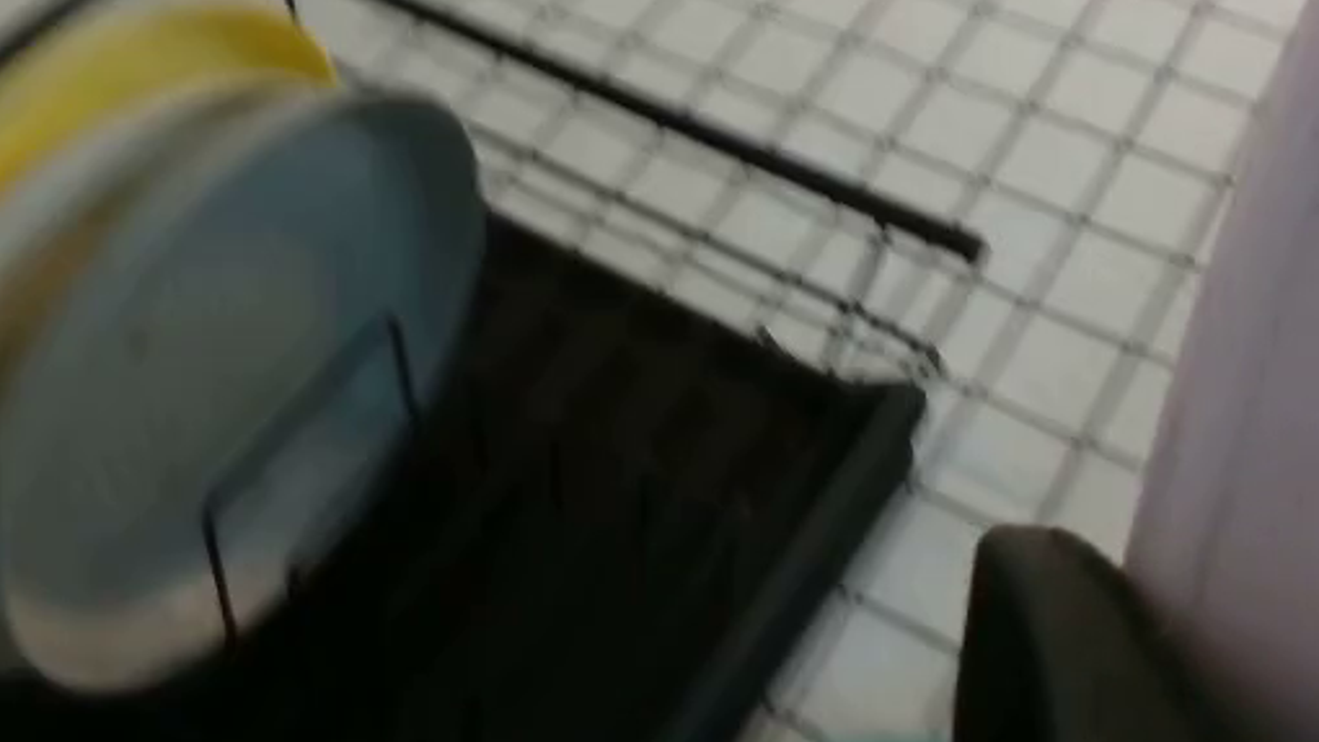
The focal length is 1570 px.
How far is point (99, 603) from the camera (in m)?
0.435
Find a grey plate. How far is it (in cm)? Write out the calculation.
Position in the image: (321, 218)
Edges: (21, 650), (431, 104)
Apparent span = √((431 − 21)² + (650 − 104)²) = 683 px
Actual span ≈ 18.1 cm
Distance from the camera = focal length × actual span ÷ apparent span = 1570 × 18.1 ÷ 683 = 41.6 cm
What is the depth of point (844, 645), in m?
0.489
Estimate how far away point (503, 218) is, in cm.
59.2
